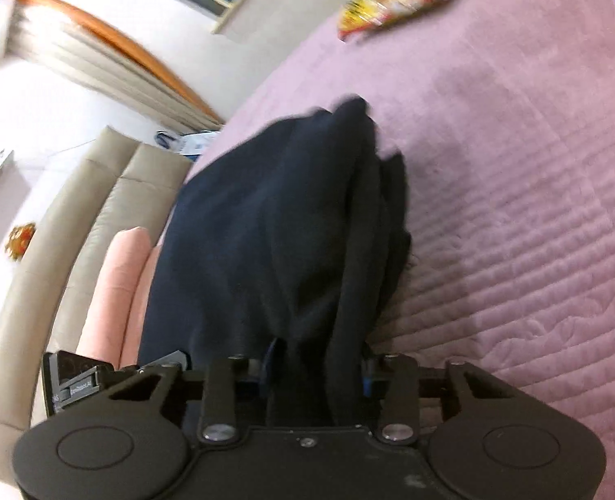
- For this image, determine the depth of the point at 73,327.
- About 924 mm.
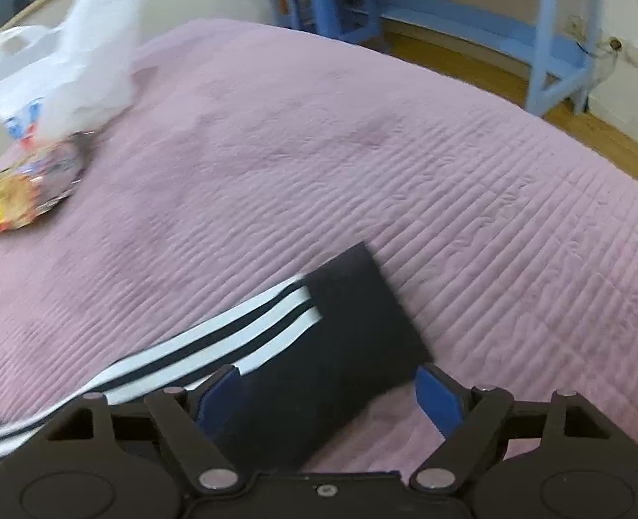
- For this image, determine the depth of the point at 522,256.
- About 246 mm.
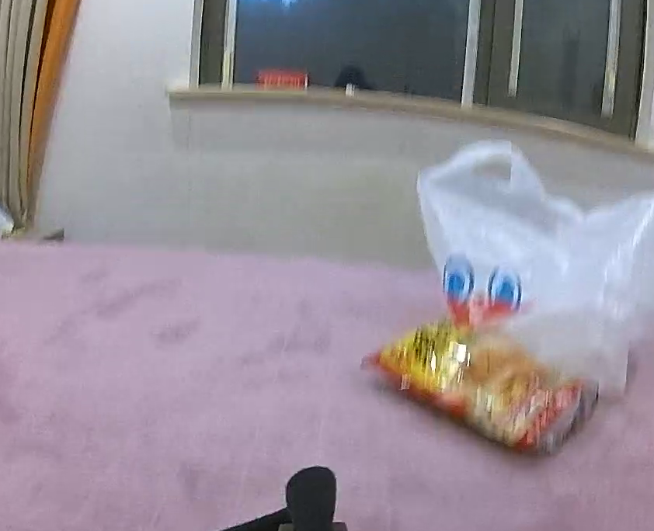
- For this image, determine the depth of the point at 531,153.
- About 1834 mm.
